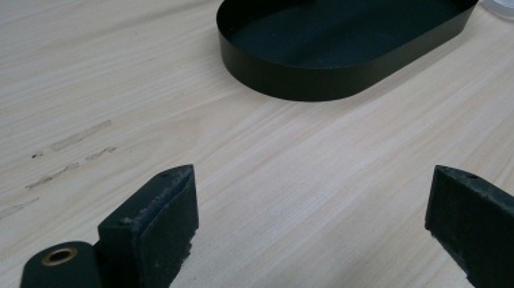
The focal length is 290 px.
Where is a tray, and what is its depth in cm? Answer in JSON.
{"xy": [309, 50], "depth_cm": 27.0}
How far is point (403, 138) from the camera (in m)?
0.211
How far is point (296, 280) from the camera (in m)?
0.148
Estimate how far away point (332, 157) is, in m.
0.198
